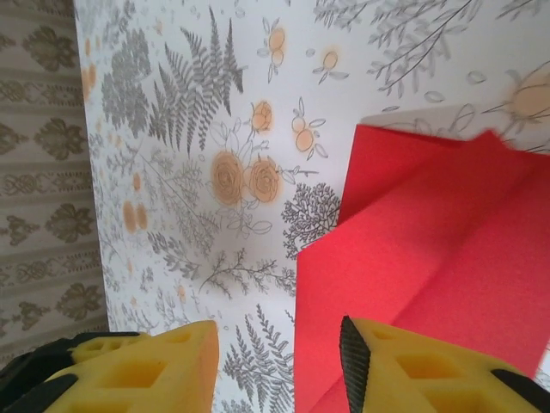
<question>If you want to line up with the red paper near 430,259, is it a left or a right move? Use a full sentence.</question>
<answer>The lateral correction needed for the red paper near 430,259 is to the right.</answer>
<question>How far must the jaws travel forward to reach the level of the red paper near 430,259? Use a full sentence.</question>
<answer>Looking down the gripper's axis, the fingertips are behind the red paper near 430,259 by 3.9 cm.</answer>
